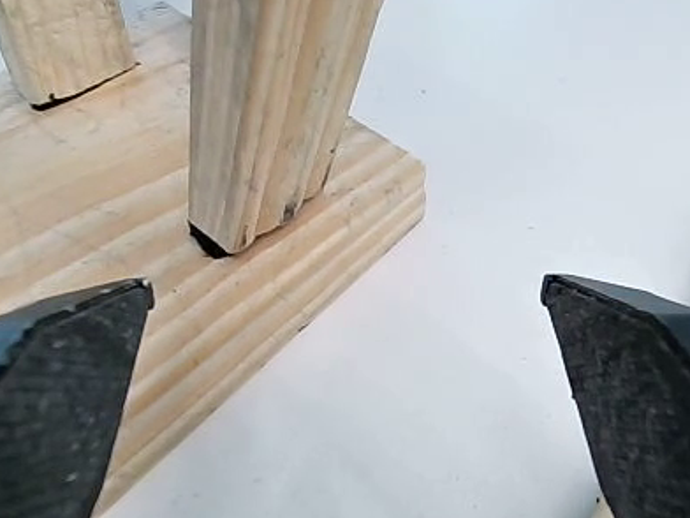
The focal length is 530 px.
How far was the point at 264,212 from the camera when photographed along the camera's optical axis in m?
0.133

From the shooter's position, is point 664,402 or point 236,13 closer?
point 664,402

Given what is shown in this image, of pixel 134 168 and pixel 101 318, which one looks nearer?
pixel 101 318

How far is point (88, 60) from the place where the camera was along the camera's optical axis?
17.9cm

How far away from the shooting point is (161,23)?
21.1cm

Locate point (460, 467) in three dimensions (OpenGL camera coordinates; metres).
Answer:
(0.030, -0.054, -0.136)

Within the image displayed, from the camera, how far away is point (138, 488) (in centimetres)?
13.0

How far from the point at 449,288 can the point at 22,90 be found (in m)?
0.154

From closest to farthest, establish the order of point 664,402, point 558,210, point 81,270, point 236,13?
1. point 664,402
2. point 236,13
3. point 81,270
4. point 558,210

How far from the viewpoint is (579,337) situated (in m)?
0.089

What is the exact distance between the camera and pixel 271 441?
13.9 cm

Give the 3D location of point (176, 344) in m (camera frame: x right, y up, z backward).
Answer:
(-0.041, -0.021, -0.129)

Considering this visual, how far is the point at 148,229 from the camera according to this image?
14.6cm

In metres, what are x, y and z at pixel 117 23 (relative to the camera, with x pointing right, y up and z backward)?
(-0.076, 0.078, -0.180)

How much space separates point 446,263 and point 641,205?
77mm

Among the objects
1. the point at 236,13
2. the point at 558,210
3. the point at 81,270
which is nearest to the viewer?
the point at 236,13

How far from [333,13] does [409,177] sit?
7.2 cm

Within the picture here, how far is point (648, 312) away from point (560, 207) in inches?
5.06

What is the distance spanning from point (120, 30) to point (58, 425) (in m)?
0.155

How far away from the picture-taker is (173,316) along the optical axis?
0.429ft

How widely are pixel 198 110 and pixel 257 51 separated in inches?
0.98

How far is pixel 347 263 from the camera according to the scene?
0.164 m

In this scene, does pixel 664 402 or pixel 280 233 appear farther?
pixel 280 233
